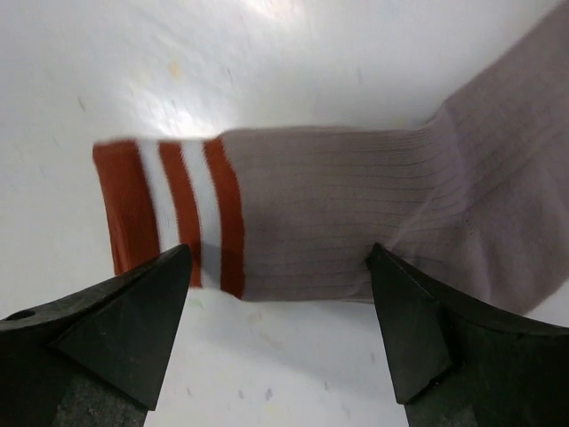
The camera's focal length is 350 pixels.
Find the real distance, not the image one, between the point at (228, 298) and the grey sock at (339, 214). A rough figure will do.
7 centimeters.
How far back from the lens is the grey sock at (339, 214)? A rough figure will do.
14 centimeters.
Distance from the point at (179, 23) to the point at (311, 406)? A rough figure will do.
20 centimeters.
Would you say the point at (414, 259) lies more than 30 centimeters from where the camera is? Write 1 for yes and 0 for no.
0
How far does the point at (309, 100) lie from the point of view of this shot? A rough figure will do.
13 centimeters.
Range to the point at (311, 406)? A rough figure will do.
19 centimeters.
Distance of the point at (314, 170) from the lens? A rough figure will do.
14 centimeters.
